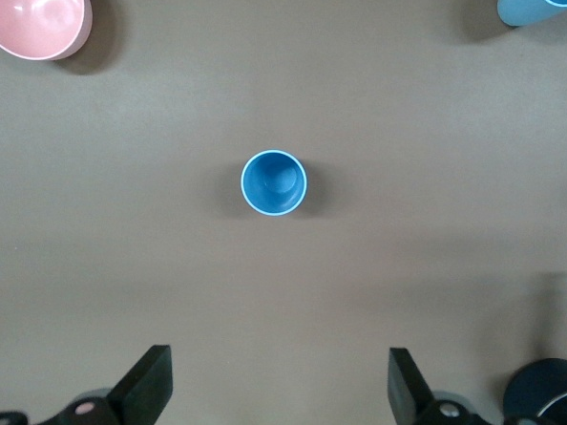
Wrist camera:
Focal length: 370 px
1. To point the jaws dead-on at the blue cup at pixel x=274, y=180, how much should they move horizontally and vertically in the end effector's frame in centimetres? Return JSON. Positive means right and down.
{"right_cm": -3.5, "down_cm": -7.7}
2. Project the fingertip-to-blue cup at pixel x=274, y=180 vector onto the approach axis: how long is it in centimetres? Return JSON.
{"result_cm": 39.3}
